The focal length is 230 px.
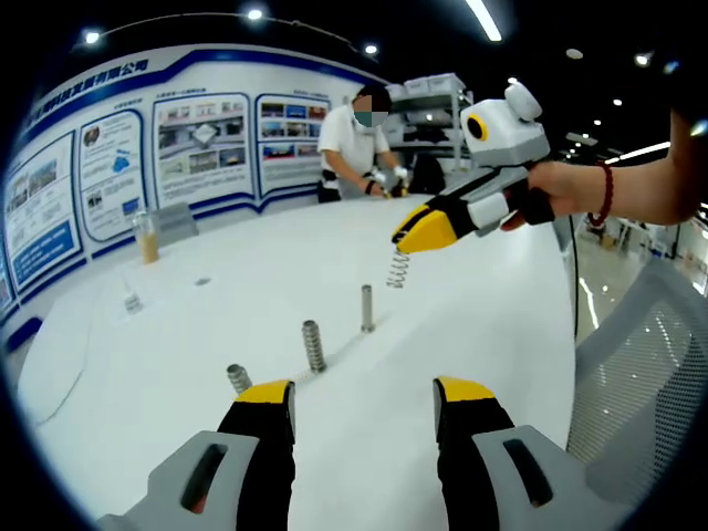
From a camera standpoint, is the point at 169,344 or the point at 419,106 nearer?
the point at 169,344

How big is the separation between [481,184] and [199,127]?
2.25 m

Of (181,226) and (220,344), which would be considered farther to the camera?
(181,226)

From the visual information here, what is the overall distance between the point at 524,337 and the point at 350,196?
55.19 inches

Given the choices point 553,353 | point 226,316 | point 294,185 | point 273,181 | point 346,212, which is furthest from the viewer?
point 294,185

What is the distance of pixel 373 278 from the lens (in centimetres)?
40.8

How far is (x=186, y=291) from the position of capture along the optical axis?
37.4 centimetres

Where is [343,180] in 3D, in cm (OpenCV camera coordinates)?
(-10.4, -58.8, 144.7)

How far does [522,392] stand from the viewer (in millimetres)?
164

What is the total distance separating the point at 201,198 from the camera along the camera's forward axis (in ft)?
5.47

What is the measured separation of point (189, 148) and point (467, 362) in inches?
89.57

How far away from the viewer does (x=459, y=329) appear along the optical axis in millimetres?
267

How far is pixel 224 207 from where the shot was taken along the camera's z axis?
73.29 inches

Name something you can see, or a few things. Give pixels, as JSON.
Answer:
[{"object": "loose spring", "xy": [398, 269]}]

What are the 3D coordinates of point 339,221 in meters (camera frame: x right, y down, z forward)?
(-0.074, -0.181, 0.843)

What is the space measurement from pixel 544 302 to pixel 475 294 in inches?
5.12

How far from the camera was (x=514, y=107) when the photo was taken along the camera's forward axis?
129mm

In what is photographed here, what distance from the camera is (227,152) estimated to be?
1.70 m
